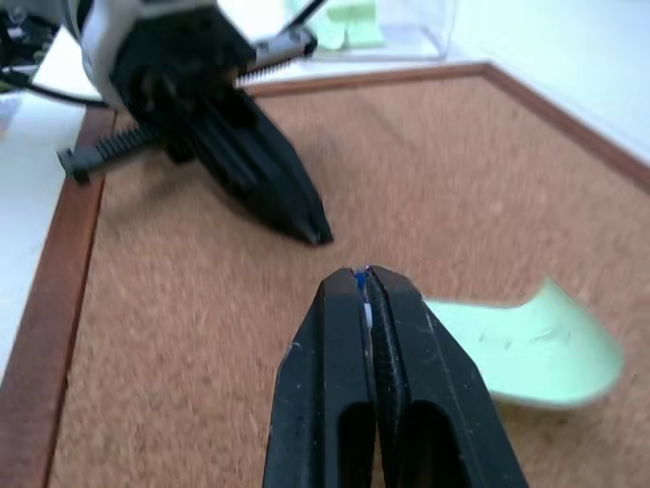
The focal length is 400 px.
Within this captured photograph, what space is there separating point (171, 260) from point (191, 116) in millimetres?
61

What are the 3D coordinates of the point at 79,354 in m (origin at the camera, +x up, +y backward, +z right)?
(-0.037, -0.129, -0.079)

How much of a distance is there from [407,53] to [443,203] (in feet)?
0.783

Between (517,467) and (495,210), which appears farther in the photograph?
(495,210)

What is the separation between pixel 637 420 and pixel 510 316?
0.044 metres

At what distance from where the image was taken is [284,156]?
0.545 ft

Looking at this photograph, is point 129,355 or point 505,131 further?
point 505,131

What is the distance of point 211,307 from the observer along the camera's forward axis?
14.2 cm

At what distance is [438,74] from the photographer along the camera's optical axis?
0.298 meters

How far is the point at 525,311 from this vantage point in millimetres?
139

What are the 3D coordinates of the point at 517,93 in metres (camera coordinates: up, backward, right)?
(0.105, -0.278, 0.139)

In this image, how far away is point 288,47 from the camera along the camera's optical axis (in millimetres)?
183

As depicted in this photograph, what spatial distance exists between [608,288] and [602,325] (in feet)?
0.070

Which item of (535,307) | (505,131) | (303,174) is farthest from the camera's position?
(505,131)

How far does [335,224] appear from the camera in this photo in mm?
175

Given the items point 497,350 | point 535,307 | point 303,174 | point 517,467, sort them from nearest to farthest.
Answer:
point 517,467 → point 497,350 → point 535,307 → point 303,174

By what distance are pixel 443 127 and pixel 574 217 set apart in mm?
93

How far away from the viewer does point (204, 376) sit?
0.123m

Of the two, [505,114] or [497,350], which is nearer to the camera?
[497,350]

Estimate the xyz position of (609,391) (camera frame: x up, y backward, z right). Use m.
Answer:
(-0.046, -0.120, 0.088)

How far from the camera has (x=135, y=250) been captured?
6.39 inches

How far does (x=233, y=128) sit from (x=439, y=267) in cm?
10.2

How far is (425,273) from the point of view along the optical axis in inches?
6.12
